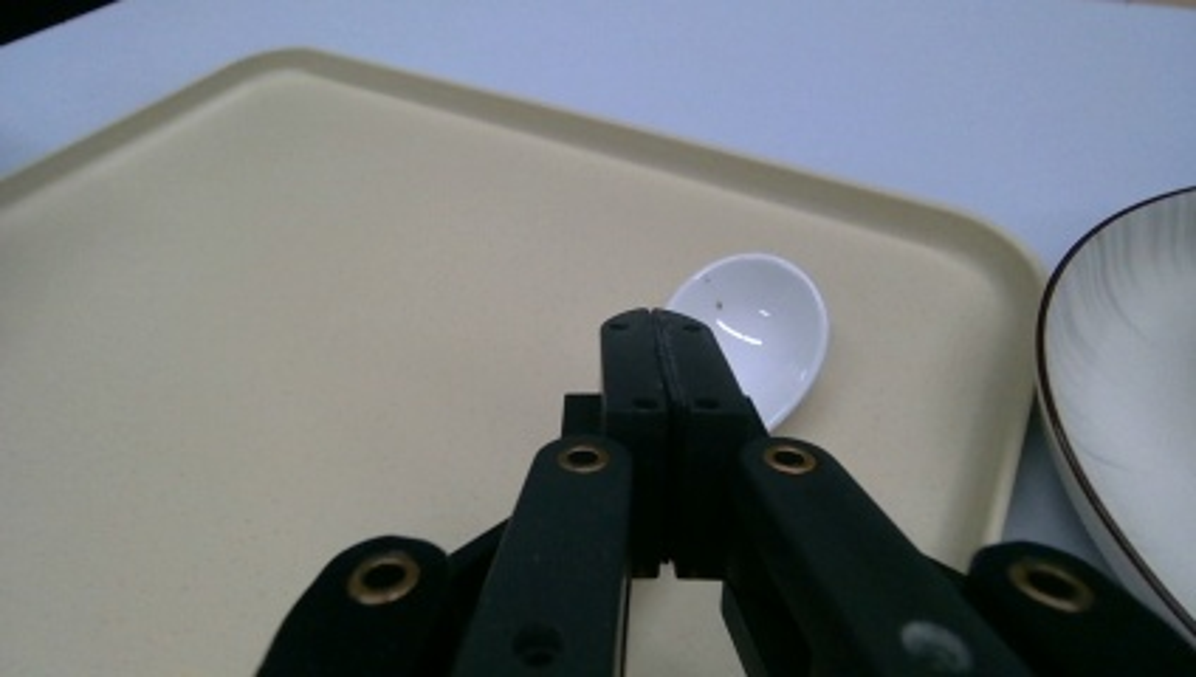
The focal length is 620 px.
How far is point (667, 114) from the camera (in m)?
0.27
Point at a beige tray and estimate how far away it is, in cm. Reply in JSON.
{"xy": [322, 260], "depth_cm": 22.3}
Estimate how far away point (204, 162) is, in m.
0.28
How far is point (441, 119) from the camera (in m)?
0.28
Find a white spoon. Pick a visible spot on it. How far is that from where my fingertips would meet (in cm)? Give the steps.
Where the fingertips would meet: at (645, 374), depth ≈ 11.2 cm
White spoon: at (748, 294), depth ≈ 17.8 cm
Forward = object depth − fingertip depth = 17.8 − 11.2 = 6.6 cm
Right of the fingertips ≈ 3.5 cm
Down from the fingertips ≈ -1.9 cm
Total distance = √(forward² + right² + down²) = √(6.6² + 3.5² + (-1.9)²) = 7.7 cm
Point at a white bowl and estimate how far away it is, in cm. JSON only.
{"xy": [1118, 303], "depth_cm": 16.0}
